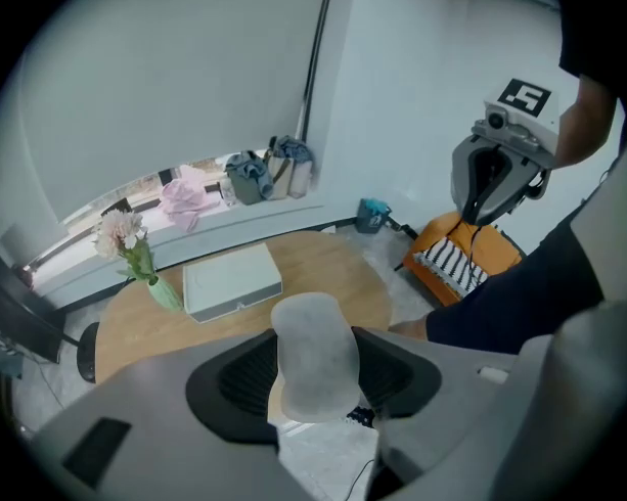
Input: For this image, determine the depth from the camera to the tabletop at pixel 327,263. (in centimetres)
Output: 54.8cm.
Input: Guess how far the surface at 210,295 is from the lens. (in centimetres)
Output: 33.1cm.
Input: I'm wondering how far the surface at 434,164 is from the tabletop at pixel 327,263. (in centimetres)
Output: 145.3cm.
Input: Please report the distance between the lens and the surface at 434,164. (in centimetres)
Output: 109.0cm.
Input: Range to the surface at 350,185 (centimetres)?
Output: 115.9cm.
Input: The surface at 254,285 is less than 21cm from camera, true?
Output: No.
